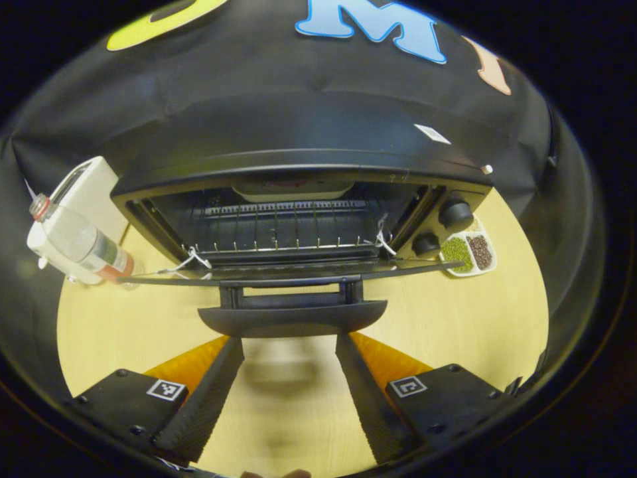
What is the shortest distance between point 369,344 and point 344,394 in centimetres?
14.4

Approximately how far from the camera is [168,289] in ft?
0.787

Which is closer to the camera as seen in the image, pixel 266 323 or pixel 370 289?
pixel 266 323

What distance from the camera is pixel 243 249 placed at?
23.3 centimetres

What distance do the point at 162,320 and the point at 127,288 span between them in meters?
0.102

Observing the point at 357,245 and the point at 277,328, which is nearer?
the point at 277,328

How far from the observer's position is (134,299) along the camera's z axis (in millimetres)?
221

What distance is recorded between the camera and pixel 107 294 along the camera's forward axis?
0.215 meters

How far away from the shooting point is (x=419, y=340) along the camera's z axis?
22.6 centimetres

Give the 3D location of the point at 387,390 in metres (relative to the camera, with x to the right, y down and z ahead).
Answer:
(0.035, 0.075, 0.067)

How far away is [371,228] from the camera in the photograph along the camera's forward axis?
0.253 meters

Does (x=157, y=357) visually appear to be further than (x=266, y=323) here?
Yes

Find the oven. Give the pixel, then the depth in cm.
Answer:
(297,199), 26.1 cm

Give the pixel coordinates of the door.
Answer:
(290,271)

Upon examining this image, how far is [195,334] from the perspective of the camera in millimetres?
208

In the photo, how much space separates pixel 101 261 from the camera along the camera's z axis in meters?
0.174

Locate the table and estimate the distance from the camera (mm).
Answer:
(125, 332), 187 mm

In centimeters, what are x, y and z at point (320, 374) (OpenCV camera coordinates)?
(1.0, 17.6, 19.8)

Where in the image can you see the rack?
(284, 229)

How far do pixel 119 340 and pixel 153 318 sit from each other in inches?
3.66

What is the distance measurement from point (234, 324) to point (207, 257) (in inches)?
5.99

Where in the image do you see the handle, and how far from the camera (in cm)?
(292, 317), 10.4 cm
